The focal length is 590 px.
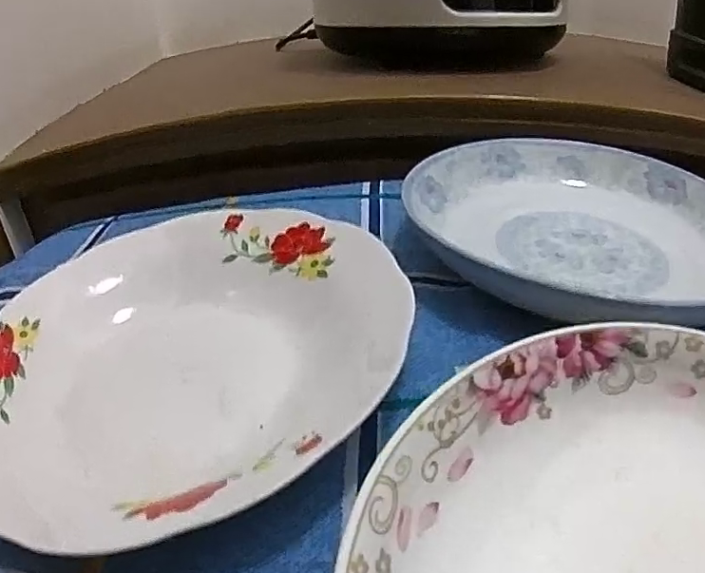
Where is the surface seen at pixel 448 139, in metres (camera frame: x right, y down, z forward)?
(0.059, -0.098, 0.371)

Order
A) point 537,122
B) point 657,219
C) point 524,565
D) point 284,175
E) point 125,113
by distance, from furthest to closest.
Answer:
point 125,113 > point 284,175 > point 537,122 > point 657,219 > point 524,565

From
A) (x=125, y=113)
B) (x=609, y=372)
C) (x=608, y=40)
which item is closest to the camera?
(x=609, y=372)

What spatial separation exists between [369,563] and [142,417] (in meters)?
0.120

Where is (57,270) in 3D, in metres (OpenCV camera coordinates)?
(-0.135, -0.015, 0.247)

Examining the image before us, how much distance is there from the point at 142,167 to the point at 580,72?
13.47 inches

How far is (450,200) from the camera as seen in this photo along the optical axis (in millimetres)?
293

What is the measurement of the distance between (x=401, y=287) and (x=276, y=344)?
2.14 inches

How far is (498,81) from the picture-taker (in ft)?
1.309

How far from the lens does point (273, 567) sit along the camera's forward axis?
0.464 feet

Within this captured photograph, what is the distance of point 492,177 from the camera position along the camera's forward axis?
0.315 meters

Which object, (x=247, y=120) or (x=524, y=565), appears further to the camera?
(x=247, y=120)

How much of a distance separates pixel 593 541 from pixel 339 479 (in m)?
0.075

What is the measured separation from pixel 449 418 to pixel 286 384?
0.266 ft

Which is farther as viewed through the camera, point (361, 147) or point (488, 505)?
point (361, 147)

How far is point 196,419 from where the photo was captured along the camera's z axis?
19.2 centimetres

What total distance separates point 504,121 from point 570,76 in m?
0.115

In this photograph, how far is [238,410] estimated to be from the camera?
0.635 feet

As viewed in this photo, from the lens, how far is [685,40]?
432 mm

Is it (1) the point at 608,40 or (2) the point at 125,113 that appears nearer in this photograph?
(2) the point at 125,113

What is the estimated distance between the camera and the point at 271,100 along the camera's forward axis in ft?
1.258

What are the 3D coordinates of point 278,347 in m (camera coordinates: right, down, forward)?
(-0.028, 0.022, 0.220)

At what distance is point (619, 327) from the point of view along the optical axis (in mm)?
155
